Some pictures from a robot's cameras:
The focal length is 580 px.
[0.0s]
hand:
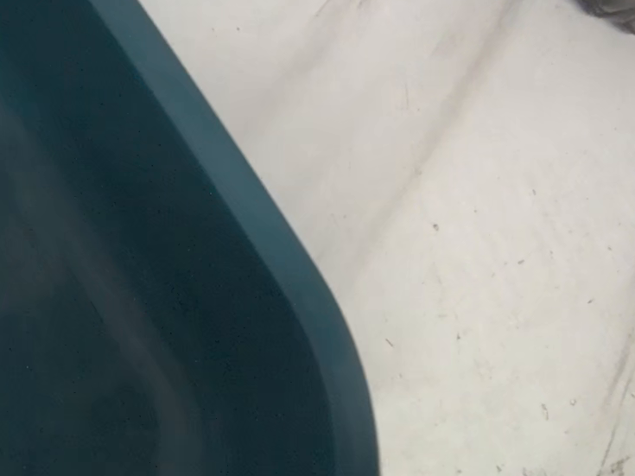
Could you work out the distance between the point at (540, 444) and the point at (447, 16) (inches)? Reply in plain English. The distance is about 5.6 inches.
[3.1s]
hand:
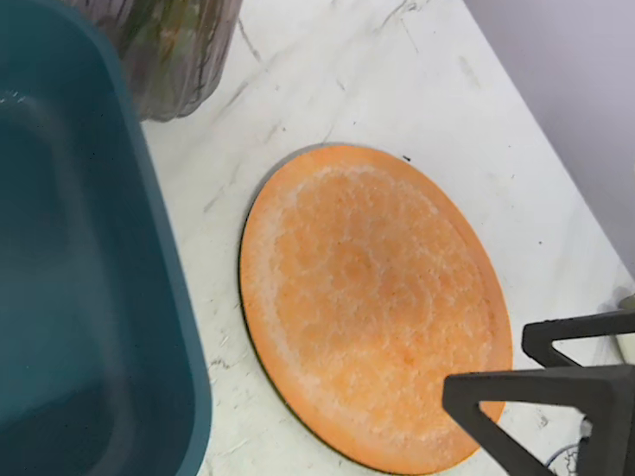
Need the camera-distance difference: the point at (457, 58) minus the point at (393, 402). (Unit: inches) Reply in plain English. 7.7 inches.
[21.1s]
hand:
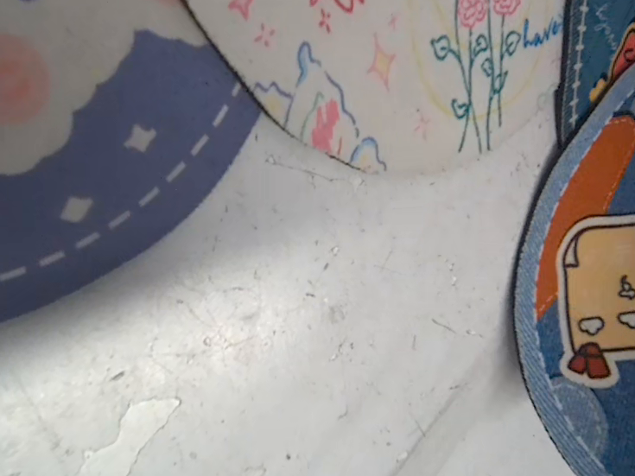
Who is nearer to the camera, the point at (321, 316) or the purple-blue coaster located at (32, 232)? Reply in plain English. The purple-blue coaster located at (32, 232).
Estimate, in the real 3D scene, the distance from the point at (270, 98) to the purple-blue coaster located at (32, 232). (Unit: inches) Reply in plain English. Just about 2.4 inches.
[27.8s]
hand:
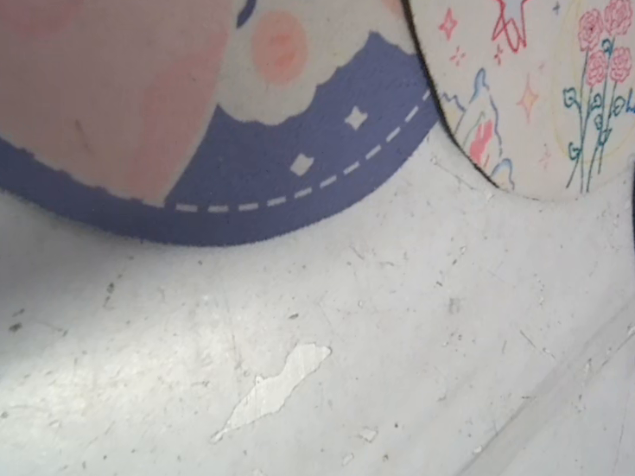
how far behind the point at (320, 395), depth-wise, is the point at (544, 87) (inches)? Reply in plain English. Around 1.0 inches, I think.
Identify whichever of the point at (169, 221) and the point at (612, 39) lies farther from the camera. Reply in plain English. The point at (612, 39) is deeper.
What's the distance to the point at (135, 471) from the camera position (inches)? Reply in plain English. Approximately 5.4 inches.
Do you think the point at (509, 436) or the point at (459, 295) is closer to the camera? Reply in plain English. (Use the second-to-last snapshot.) The point at (459, 295), by the look of it.
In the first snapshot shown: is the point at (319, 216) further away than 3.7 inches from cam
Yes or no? Yes.
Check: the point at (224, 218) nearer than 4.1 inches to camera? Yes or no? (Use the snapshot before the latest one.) No.
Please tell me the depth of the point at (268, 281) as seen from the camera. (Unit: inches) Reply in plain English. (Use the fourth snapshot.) The camera is 5.8 inches from the point at (268, 281).
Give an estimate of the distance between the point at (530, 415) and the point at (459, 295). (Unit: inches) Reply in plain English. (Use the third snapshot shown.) 2.7 inches
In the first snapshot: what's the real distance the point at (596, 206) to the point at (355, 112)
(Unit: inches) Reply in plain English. ~3.7 inches
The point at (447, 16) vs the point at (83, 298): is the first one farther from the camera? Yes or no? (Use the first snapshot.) Yes.
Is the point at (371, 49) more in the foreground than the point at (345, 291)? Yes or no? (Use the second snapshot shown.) No.
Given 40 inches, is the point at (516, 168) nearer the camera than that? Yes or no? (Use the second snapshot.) Yes.
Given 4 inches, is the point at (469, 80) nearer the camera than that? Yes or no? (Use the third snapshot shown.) No.
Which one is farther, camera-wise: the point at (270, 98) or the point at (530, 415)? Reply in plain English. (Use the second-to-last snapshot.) The point at (530, 415) is the more distant one.
